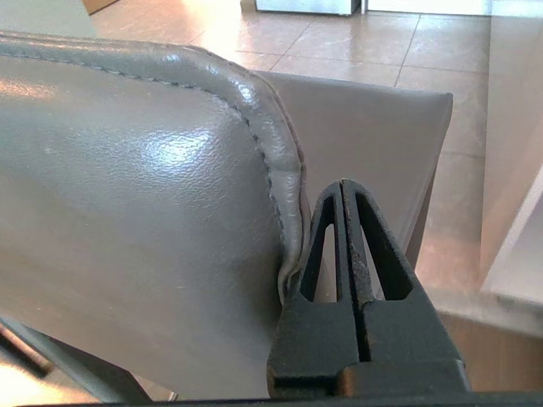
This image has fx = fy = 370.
Input: Range to the spot at pixel (171, 23)? Answer in centimeters. Leave out the unit.
Output: 238.3
Input: Range to the spot at pixel (259, 16)? Answer in centimeters. Leave out the unit.
Output: 226.6
Input: Range to the spot at pixel (130, 331)? Answer in centimeters. Leave out the unit.
Output: 17.6
